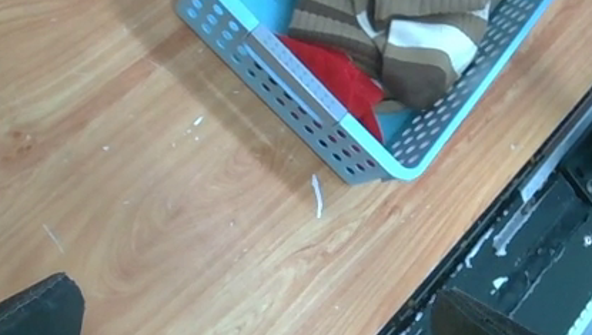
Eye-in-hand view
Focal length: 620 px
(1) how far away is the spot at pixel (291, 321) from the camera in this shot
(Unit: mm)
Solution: Approximately 445 mm
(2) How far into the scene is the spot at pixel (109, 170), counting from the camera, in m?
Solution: Approximately 0.416 m
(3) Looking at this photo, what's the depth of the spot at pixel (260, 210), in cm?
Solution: Approximately 45.5 cm
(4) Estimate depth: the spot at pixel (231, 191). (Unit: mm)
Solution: Approximately 449 mm
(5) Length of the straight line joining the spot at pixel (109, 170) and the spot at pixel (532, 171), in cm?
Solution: Approximately 38.3 cm
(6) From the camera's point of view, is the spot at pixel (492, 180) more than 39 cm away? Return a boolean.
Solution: True
